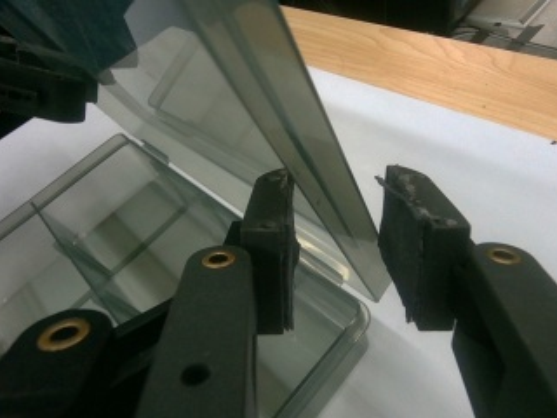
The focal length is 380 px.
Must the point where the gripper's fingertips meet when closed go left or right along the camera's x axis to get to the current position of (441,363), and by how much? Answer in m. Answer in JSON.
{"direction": "right", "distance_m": 0.049}

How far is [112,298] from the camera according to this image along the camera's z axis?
0.732 ft

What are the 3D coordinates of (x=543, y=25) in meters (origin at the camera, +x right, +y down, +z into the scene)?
(0.917, -0.636, 1.222)

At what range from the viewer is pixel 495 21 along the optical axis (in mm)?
1300

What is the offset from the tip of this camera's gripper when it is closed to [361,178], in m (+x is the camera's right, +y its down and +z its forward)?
(0.031, -0.025, 0.114)

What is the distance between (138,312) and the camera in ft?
0.695

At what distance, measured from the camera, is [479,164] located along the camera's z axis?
204mm

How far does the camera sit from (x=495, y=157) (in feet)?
0.667

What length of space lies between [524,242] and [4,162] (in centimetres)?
41.2

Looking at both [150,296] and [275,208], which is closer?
[275,208]

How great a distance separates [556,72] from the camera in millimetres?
255

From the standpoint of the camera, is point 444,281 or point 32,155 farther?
point 32,155

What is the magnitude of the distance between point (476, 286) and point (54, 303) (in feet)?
0.788

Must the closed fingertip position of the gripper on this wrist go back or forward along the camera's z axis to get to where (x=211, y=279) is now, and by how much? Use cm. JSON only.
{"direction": "back", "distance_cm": 4.3}

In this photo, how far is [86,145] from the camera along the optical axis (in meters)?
0.338

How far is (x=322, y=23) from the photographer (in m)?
0.391

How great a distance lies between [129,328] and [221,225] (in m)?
0.165

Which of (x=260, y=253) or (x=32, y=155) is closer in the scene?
(x=260, y=253)

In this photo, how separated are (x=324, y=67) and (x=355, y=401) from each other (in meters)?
0.283

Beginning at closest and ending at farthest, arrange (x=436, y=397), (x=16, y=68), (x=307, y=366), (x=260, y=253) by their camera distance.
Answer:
(x=260, y=253), (x=436, y=397), (x=307, y=366), (x=16, y=68)

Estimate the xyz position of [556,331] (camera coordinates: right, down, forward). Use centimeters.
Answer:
(4.1, 1.8, 5.2)

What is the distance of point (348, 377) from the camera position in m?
0.160

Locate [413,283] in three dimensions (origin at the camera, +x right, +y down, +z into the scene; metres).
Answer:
(0.030, 0.016, 0.081)

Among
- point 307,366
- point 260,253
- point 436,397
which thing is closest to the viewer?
point 260,253

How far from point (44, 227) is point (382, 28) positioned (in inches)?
12.77

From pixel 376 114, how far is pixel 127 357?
0.228 metres

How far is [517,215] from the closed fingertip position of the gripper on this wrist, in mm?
122
